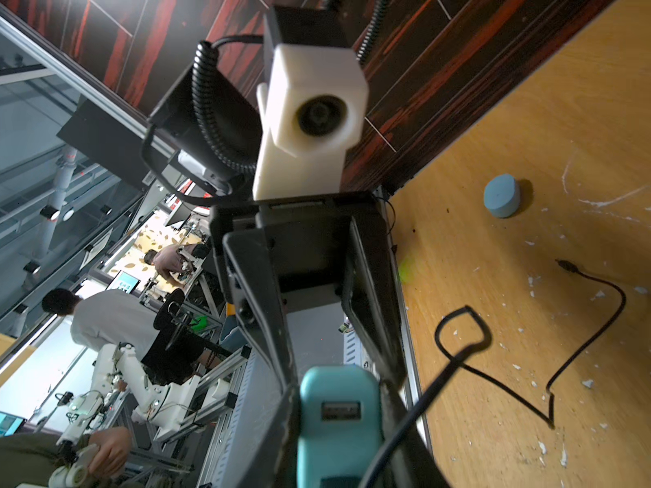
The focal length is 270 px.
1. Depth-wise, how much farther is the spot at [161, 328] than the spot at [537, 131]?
177.3 cm
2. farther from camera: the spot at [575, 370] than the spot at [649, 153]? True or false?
False
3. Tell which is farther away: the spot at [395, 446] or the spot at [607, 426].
The spot at [607, 426]
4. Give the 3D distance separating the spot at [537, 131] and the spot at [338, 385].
49.3 cm
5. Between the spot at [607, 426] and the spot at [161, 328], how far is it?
252.8 cm
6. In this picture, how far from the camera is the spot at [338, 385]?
8.3 cm
